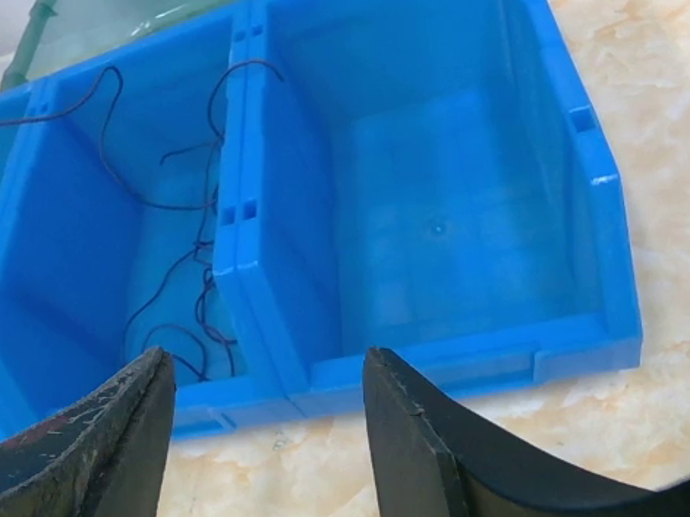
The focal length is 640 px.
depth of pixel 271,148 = 31.6 centimetres
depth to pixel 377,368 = 13.3 centimetres
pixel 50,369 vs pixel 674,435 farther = pixel 50,369
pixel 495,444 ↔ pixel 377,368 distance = 4.6 centimetres
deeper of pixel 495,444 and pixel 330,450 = pixel 330,450
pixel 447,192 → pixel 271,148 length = 12.8 centimetres
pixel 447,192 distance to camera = 39.6 centimetres
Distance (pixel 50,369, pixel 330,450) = 16.1 centimetres
